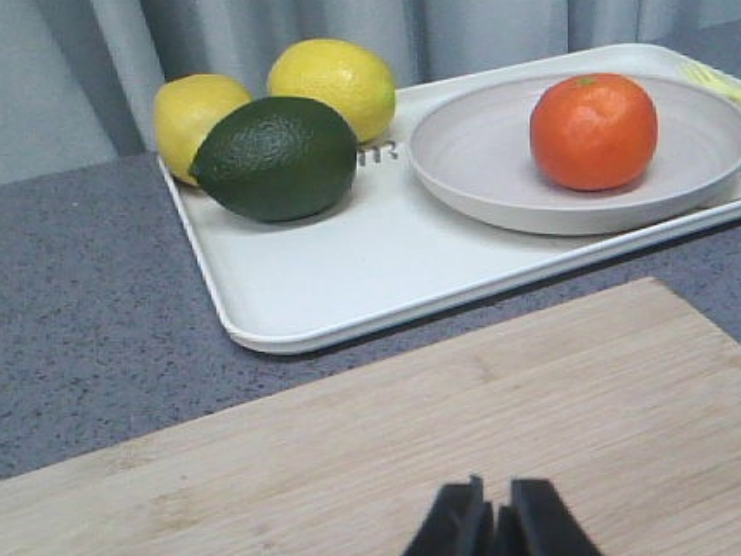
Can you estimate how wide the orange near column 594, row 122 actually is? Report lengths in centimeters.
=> Roughly 6.7 centimeters.
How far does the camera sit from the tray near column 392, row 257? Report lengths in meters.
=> The depth is 0.436 meters.
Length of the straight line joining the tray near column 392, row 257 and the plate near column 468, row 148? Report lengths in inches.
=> Approximately 5.5 inches.
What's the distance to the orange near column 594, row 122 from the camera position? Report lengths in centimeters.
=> 43.9 centimeters or so.
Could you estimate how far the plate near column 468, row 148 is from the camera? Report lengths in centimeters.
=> Approximately 54.4 centimeters.
